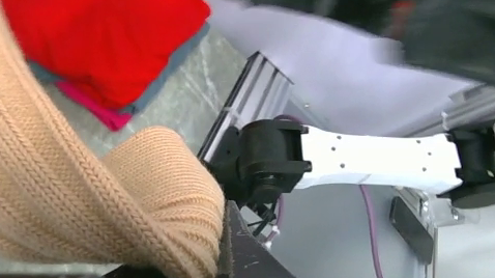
What's the sideways direction that gets the gripper in line with the tan sock at (x=2, y=182)?
=> Left.
Is it more than 63 cm in a straight line from the gripper's fingertips to the red sock at (x=99, y=10)? Answer yes or no.
=> No.
From the camera's point of view, does the tan sock at (x=2, y=182) need to move closer or farther to get to the red sock at (x=99, y=10)?
=> Farther.
On screen, is the tan sock at (x=2, y=182) positioned down or up compared with the red sock at (x=99, y=10)?
=> Down.
